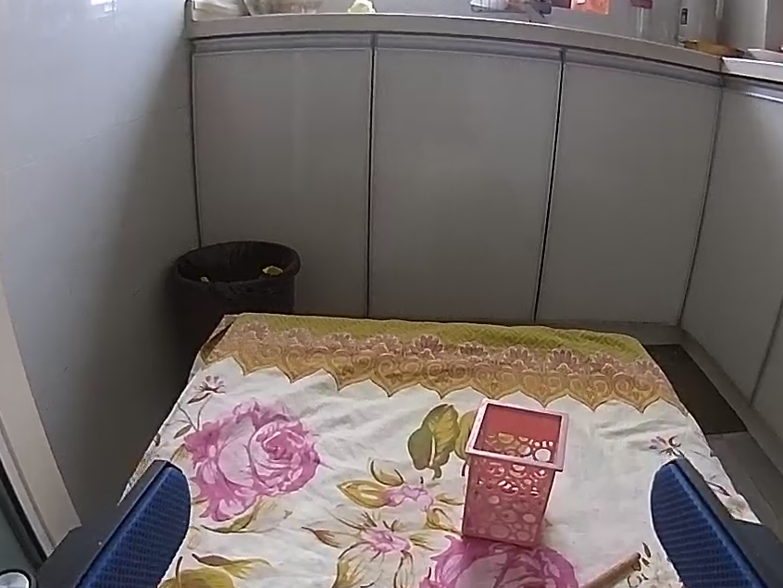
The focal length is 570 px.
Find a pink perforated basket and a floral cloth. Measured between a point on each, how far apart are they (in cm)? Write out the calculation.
Pink perforated basket: pixel (508, 499), depth ~ 44.7 cm
Floral cloth: pixel (323, 579), depth ~ 42.2 cm
Difference across the image ~ 16.3 cm
Depth difference = 44.7 - 42.2 = 2.5 cm
Total distance = sqrt(difference across the image**2 + depth difference**2) = sqrt(16.3**2 + 2.5**2) = 16.5 cm
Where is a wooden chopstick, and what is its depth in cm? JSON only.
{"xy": [611, 575], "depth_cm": 42.7}
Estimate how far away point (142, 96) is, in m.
0.889
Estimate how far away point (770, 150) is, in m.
0.983
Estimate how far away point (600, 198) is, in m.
1.260
